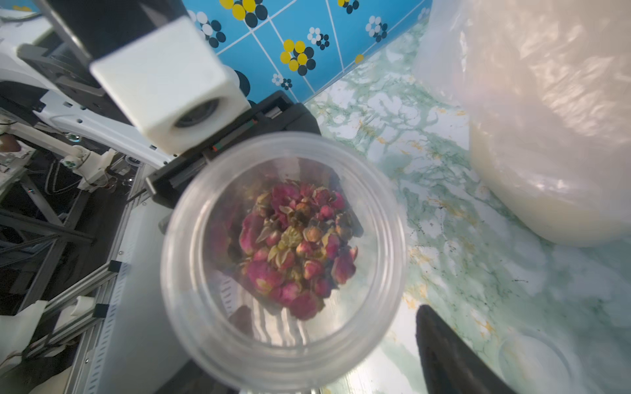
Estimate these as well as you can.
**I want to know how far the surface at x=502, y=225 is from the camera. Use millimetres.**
About 287 mm

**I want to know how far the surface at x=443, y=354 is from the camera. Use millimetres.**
About 72 mm

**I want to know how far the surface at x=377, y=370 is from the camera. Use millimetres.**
About 270 mm

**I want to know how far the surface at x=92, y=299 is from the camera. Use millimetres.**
About 570 mm

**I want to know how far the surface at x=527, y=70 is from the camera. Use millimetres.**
About 118 mm

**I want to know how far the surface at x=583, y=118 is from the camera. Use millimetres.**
About 103 mm

